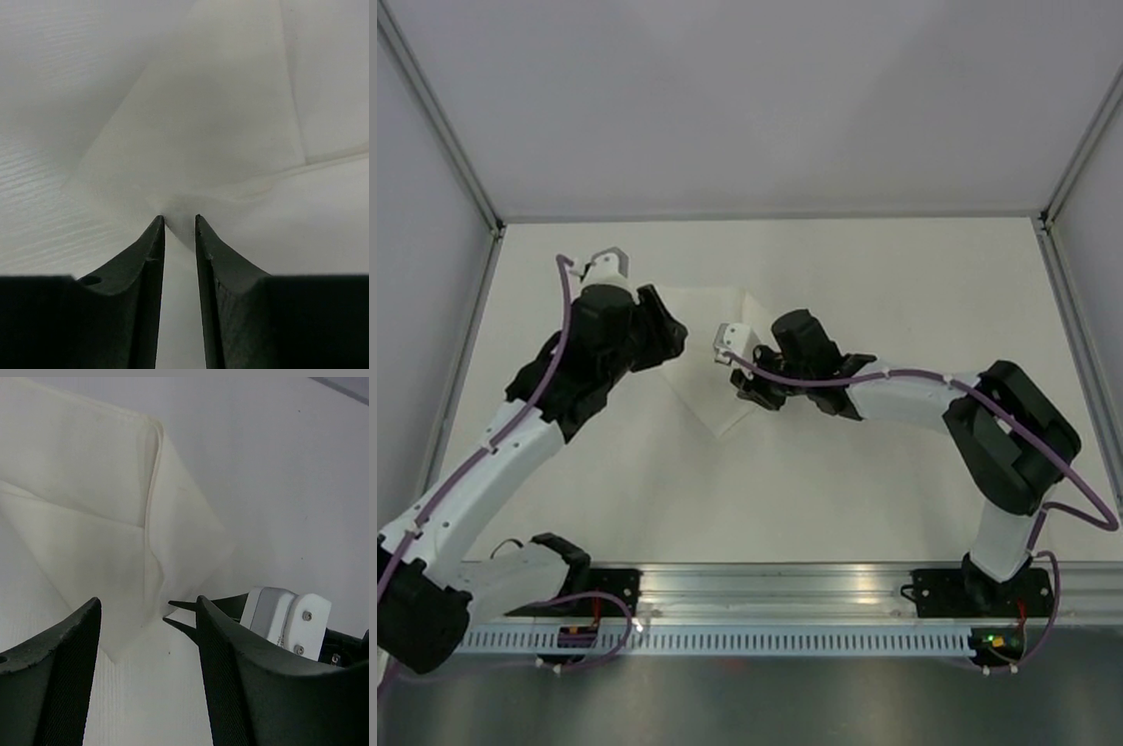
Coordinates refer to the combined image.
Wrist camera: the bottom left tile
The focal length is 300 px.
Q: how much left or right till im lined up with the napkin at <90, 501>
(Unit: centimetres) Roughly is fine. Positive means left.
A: +7
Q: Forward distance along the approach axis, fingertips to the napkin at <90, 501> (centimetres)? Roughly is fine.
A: 20
